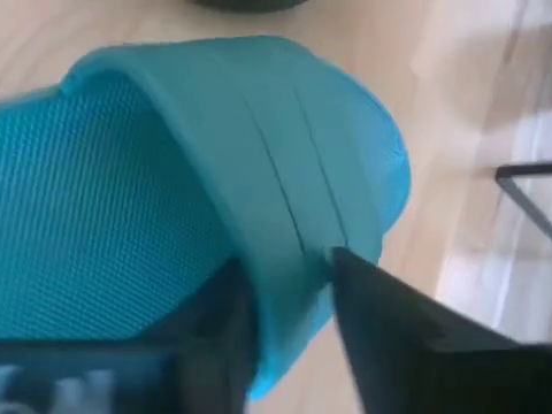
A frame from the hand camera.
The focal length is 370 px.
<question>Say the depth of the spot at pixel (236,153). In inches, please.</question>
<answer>3.8 inches</answer>
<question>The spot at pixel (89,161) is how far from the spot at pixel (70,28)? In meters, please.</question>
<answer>0.043 meters</answer>
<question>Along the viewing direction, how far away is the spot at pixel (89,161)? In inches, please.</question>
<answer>4.4 inches</answer>
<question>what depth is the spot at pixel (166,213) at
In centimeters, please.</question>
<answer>12.5 centimeters</answer>
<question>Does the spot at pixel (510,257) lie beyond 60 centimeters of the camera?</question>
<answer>nope</answer>
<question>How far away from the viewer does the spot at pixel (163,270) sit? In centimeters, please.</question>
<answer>12.4 centimeters</answer>
